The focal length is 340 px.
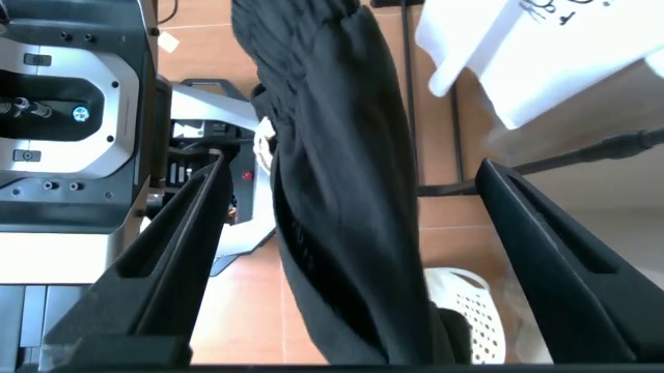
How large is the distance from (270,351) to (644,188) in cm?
120.5

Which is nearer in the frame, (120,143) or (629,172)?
(120,143)

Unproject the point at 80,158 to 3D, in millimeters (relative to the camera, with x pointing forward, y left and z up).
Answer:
(372, 280, 32)

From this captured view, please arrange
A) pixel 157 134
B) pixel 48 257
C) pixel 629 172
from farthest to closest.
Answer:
1. pixel 629 172
2. pixel 157 134
3. pixel 48 257

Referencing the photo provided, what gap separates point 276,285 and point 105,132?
98.6 centimetres

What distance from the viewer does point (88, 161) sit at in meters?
0.373

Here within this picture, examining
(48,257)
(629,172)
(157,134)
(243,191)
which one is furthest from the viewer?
(243,191)

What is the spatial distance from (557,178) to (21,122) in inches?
45.35

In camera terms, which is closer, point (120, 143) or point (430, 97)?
point (120, 143)

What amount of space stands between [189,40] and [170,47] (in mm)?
76

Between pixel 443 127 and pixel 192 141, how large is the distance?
0.842 metres

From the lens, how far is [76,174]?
0.376m

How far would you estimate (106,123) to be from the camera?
37.8 centimetres

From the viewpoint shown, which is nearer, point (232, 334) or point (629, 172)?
point (629, 172)

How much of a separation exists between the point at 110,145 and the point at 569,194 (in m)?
1.042

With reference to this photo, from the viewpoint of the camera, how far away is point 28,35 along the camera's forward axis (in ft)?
1.242

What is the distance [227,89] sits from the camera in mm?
1034

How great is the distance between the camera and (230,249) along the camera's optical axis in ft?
3.356

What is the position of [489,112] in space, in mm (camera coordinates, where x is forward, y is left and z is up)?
(1176, -564, 262)

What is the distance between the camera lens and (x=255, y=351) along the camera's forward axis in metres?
1.251

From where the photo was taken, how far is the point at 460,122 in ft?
3.862

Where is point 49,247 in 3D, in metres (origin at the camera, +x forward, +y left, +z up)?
(0.343, 0.292, -0.063)

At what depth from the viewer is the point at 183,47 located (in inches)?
49.98
